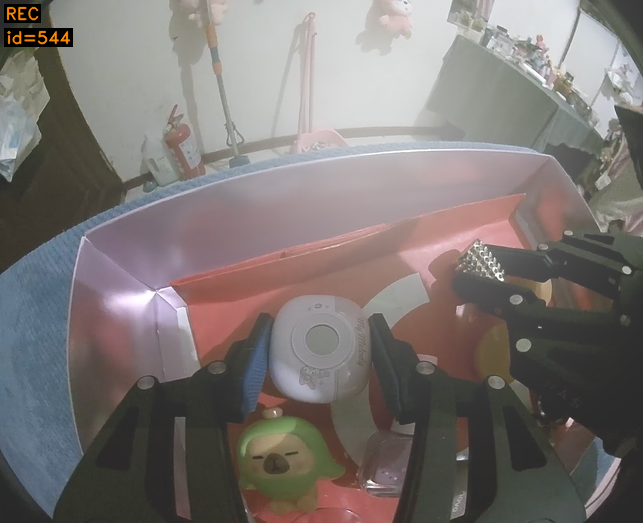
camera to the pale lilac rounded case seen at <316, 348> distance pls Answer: 9.9 centimetres
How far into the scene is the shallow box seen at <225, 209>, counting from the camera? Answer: 9.5 centimetres
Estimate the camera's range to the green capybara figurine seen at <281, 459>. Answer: 7.2 centimetres
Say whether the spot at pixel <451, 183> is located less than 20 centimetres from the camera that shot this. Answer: yes
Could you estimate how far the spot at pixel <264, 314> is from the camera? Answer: 11.4 centimetres
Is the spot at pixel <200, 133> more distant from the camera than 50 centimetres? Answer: yes
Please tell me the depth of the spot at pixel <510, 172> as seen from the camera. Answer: 12.9 centimetres
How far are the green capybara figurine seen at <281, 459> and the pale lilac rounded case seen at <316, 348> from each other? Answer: 5.1 centimetres
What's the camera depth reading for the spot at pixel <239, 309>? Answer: 12.9 centimetres
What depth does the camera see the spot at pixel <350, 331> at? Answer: 10.3 centimetres
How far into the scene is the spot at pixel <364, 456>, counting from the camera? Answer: 9.4 centimetres
